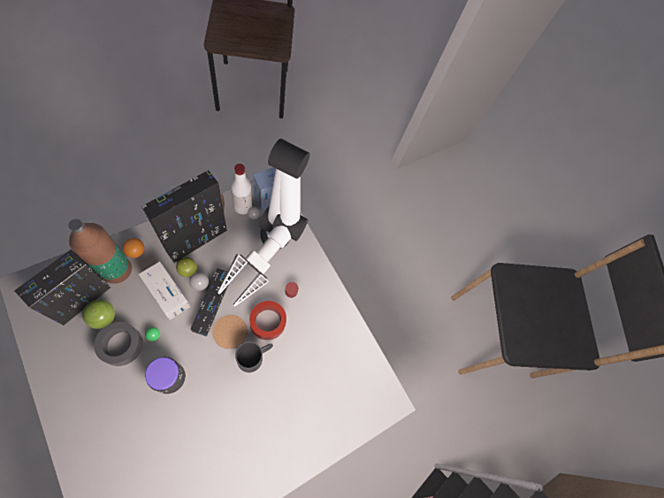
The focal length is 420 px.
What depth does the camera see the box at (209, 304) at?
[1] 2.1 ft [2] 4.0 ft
[2]
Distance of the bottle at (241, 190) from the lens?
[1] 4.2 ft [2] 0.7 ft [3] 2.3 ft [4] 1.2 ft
[1]
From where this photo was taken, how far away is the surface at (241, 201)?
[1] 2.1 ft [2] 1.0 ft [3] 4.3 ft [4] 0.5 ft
[3]
